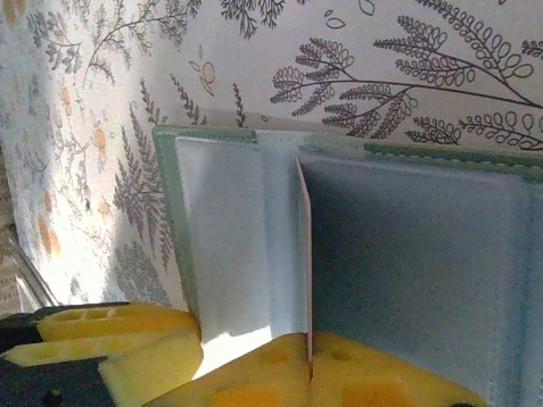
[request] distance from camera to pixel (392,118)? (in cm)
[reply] 10 centimeters
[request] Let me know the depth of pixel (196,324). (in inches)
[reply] 8 inches
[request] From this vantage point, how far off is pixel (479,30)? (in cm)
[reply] 8 centimeters
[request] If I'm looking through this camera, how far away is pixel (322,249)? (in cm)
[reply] 12 centimeters
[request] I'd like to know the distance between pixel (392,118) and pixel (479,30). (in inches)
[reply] 1 inch
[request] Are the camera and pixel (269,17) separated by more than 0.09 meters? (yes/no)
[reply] Yes
